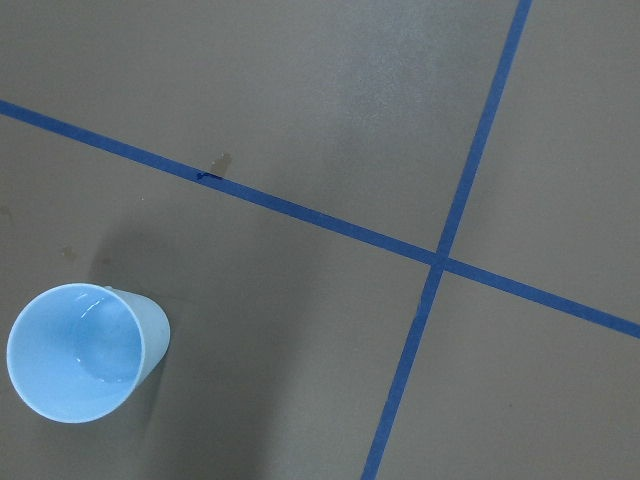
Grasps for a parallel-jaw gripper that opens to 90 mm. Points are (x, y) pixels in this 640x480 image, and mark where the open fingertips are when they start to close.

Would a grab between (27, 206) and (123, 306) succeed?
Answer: No

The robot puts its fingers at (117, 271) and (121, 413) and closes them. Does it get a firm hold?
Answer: Yes

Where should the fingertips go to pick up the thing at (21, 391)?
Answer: [[110, 274], [148, 393]]

